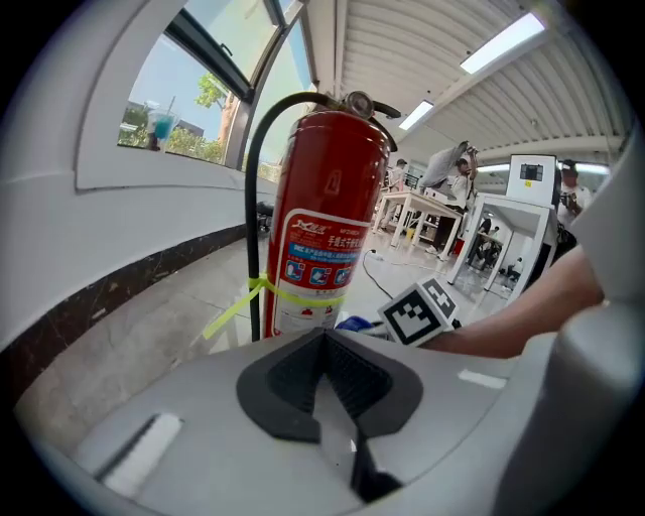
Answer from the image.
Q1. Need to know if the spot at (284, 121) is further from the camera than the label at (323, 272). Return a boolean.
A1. true

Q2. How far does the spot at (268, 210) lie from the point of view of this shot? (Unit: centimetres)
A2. 86.3 centimetres, roughly.

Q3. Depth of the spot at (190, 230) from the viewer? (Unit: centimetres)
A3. About 46.7 centimetres from the camera.

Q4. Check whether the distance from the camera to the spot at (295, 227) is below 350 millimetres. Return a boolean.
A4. true

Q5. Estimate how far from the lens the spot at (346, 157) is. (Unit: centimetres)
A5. It's roughly 12.6 centimetres from the lens.

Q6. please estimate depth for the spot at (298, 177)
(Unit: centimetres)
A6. The depth is 14.0 centimetres.

